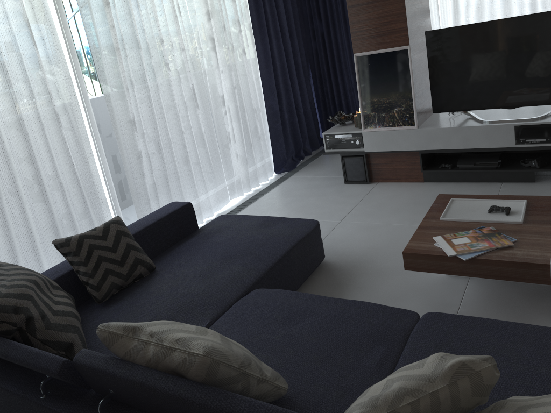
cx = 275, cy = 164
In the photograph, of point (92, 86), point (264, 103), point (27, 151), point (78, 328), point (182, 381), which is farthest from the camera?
point (264, 103)

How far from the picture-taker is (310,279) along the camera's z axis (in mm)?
2940

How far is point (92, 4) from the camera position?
11.0 ft

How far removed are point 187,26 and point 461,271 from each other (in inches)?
119

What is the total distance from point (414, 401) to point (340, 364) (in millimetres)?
627

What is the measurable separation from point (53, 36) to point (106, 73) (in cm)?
45

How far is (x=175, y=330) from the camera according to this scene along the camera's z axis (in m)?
1.42

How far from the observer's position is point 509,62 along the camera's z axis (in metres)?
3.73

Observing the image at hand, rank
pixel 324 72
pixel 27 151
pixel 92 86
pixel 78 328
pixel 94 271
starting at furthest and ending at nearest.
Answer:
1. pixel 324 72
2. pixel 92 86
3. pixel 27 151
4. pixel 94 271
5. pixel 78 328

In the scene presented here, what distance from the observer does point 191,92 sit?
4114mm

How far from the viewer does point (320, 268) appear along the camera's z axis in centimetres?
306

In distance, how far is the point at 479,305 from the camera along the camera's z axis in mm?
2383

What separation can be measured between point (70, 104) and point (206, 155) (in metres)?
1.35

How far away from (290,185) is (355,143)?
2.71 ft

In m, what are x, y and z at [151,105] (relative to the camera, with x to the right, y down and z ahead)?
(-0.97, -0.46, 3.71)

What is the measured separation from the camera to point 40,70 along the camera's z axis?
9.82 feet

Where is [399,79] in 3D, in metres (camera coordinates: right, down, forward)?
(1.05, -0.72, 4.04)

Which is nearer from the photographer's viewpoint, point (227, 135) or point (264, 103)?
point (227, 135)

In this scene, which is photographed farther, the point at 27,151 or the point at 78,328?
the point at 27,151

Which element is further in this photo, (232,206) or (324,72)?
(324,72)

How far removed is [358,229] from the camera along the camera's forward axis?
3.52 meters

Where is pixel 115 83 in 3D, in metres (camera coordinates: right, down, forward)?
(-1.17, -0.59, 3.48)

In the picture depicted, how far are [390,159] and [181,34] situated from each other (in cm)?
214
